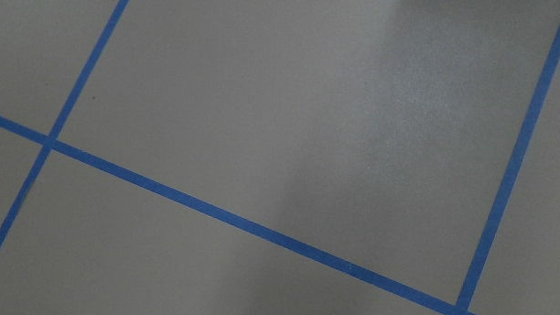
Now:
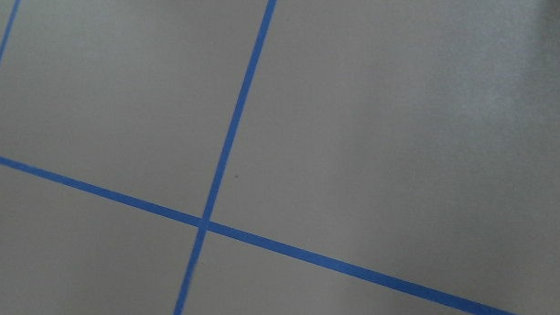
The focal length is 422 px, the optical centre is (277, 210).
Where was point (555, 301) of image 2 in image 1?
[368, 248]
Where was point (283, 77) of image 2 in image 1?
[158, 7]
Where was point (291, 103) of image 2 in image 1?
[162, 33]
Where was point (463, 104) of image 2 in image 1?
[320, 63]
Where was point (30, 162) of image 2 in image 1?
out of view
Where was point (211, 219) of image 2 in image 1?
[59, 138]
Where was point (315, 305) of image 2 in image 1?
[153, 235]
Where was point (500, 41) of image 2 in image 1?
[360, 13]
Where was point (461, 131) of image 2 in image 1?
[315, 87]
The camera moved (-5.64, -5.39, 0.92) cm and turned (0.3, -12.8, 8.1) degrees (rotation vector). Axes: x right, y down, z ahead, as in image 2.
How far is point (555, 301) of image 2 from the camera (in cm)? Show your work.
Match in image 1: (368, 248)
Lens distortion: small
With the camera's turn undone = (368, 248) rotated by (-0.3, 12.8, -8.1) degrees = (478, 232)
Parallax in x = 478 - 555 = -77 px
Pixels from centre = 478 - 277 = 201 px
Depth = (focal length · move right - pixels from centre · move ahead) / parallax = (422 · (-5.64) - 201 · 0.92) / (-77) = (-2380.08 - 184.92) / (-77) = -2565 / (-77) = 33.3 cm
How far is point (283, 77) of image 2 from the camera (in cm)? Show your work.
Match in image 1: (158, 7)
Lens distortion: small
With the camera's turn undone = (158, 7) rotated by (-0.3, 12.8, -8.1) degrees = (229, 30)
Parallax in x = 229 - 283 = -54 px
Pixels from centre = 229 - 277 = -48 px
Depth = (focal length · move right - pixels from centre · move ahead) / parallax = (422 · (-5.64) - (-48) · 0.92) / (-54) = (-2380.08 - (-44.16)) / (-54) = -2335.92 / (-54) = 43.3 cm
